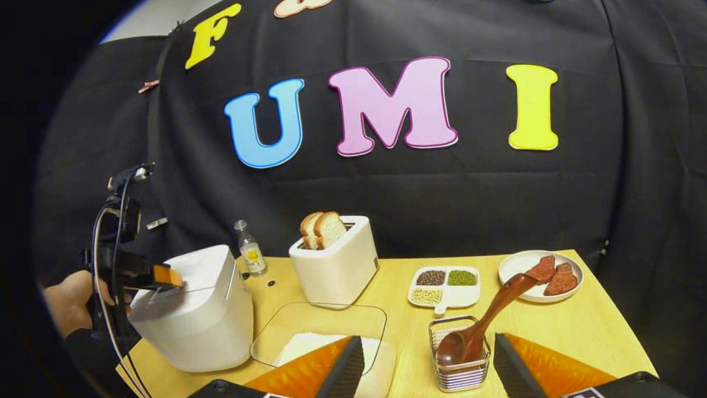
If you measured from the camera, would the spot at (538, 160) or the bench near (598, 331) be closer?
bench near (598, 331)
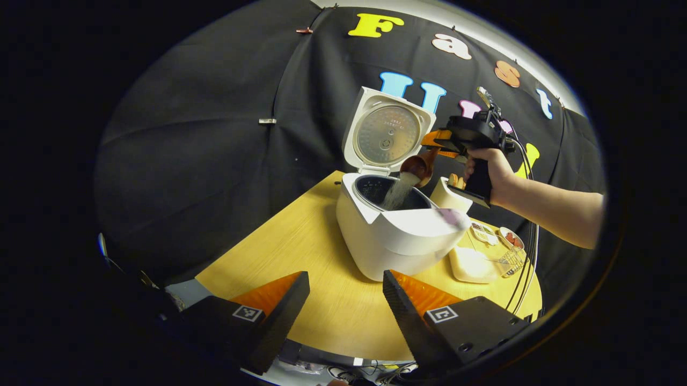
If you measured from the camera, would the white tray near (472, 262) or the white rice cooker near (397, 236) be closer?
white rice cooker
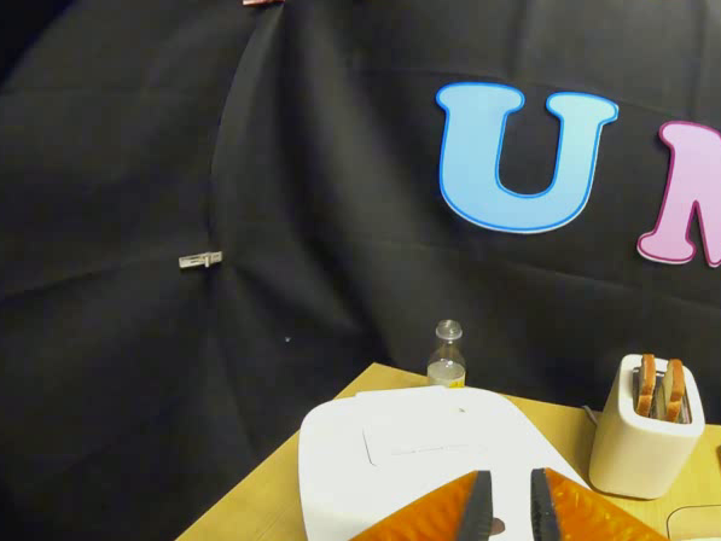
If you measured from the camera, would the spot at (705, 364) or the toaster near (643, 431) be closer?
toaster near (643, 431)
